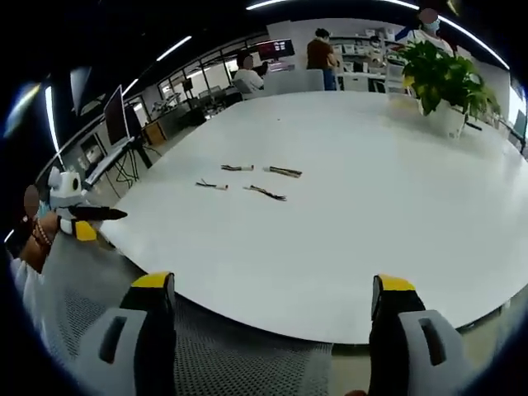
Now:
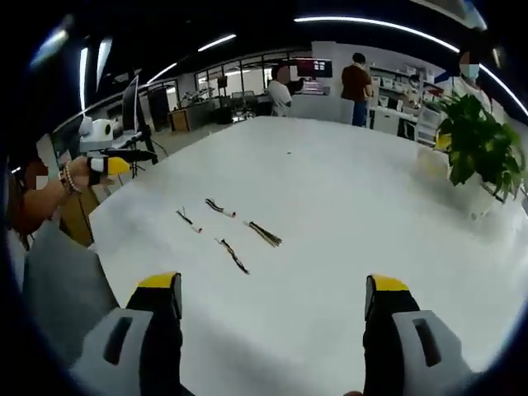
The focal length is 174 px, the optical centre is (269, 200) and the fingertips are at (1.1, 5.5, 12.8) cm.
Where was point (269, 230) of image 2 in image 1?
[288, 168]
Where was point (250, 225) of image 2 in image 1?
[271, 169]
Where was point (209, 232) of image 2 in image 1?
[235, 185]
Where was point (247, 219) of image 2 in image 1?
[265, 165]
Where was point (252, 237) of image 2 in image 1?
[276, 176]
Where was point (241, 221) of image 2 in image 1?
[261, 169]
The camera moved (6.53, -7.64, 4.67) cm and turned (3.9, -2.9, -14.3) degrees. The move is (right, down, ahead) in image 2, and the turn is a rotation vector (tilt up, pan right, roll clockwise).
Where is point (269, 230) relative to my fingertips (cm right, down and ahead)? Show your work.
Match in image 1: (288, 168)
Lens distortion: small
Without the rotation = (288, 168) rotated by (-3.9, 2.9, 14.3) degrees = (303, 187)
Parallax in y = 187 - 230 = -43 px
Pixels from centre = 187 - 200 = -13 px
Depth = (focal length * move down - pixels from centre * move ahead) / parallax = (174 * (-7.64) - (-13) * 4.67) / (-43) = (-1329.36 - (-60.71)) / (-43) = -1268.65 / (-43) = 29.5 cm
Right of the camera = (x - centre x) * depth / focal length = (269 - 269) * 29.5 / 174 = 0.0 cm
Down from the camera = (y - centre y) * depth / focal length = (230 - 200) * 29.5 / 174 = 5.1 cm
Offset = (right, down, depth) - fingertips = (0.0, 5.1, 29.5) - (1.1, 5.5, 12.8) = (-1.1, -0.4, 16.7) cm
Between the fingers? no
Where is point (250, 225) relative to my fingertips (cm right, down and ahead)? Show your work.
Match in image 1: (271, 169)
Lens distortion: small
Without the rotation = (271, 169) rotated by (-3.9, 2.9, 14.3) degrees = (286, 183)
Parallax in y = 183 - 225 = -42 px
Pixels from centre = 183 - 200 = -17 px
Depth = (focal length * move down - pixels from centre * move ahead) / parallax = (174 * (-7.64) - (-17) * 4.67) / (-42) = (-1329.36 - (-79.39)) / (-42) = -1249.97 / (-42) = 29.8 cm
Right of the camera = (x - centre x) * depth / focal length = (250 - 269) * 29.8 / 174 = -3.3 cm
Down from the camera = (y - centre y) * depth / focal length = (225 - 200) * 29.8 / 174 = 4.3 cm
Offset = (right, down, depth) - fingertips = (-3.3, 4.3, 29.8) - (1.1, 5.5, 12.8) = (-4.4, -1.2, 17.0) cm
Between the fingers? no
